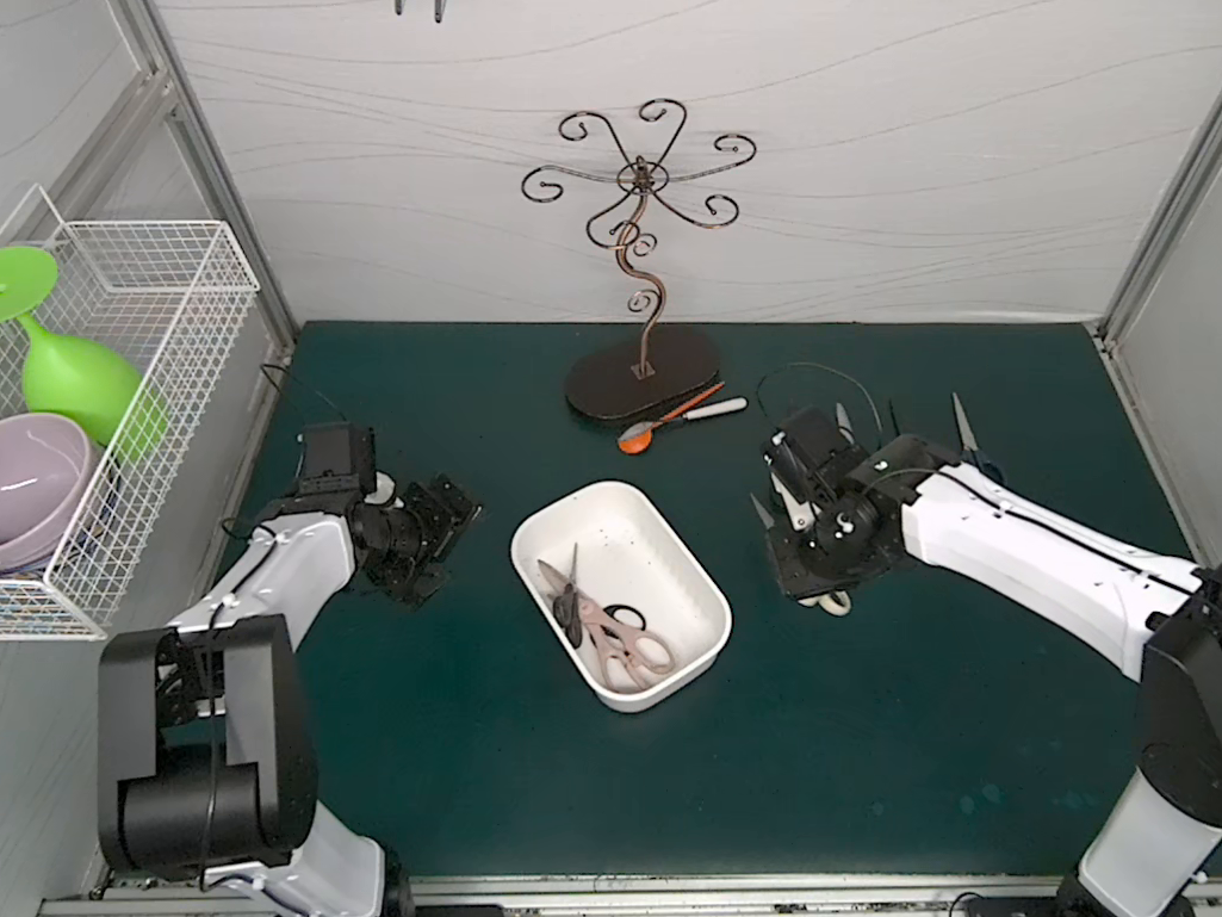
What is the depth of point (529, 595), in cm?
90.7
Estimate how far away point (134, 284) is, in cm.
82.1
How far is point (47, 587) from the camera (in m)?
0.546
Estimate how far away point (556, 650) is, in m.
0.883
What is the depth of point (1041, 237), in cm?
116.1
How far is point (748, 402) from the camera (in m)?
1.147
